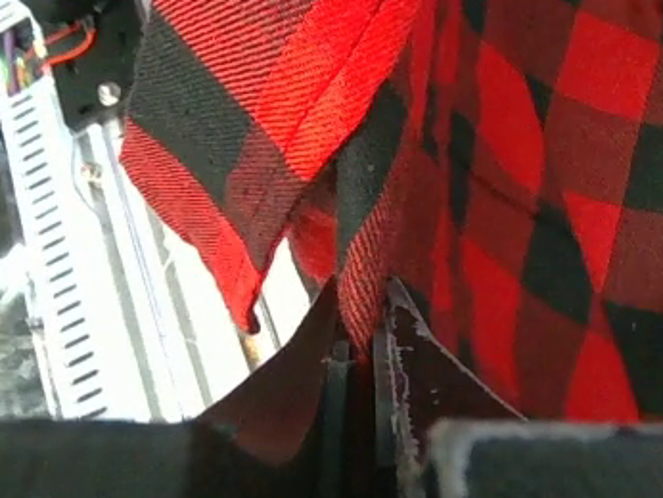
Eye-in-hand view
Q: Pixel [376, 355] and pixel [558, 133]: distance?
[A] 50 cm
[B] 109 cm
[C] 11 cm
[D] 23 cm
A: [D] 23 cm
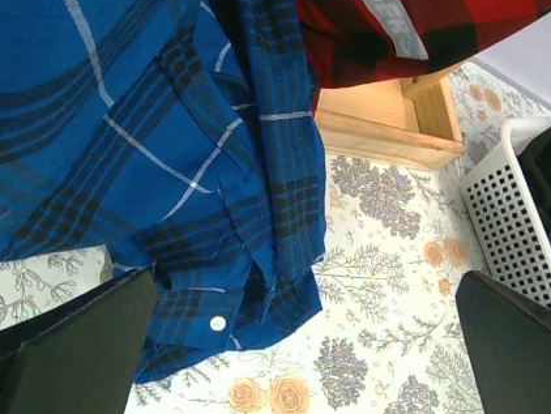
Q: Pixel [525, 37] and pixel [358, 45]: distance?
[A] 28 cm
[B] 56 cm
[C] 39 cm
A: [B] 56 cm
